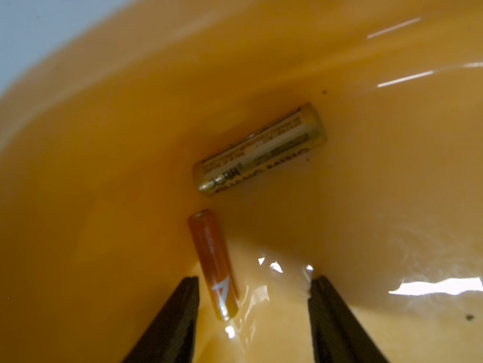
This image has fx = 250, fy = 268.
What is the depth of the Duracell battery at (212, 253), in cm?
10.0
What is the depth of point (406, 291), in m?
0.09
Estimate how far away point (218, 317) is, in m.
0.10
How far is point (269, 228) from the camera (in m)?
0.10
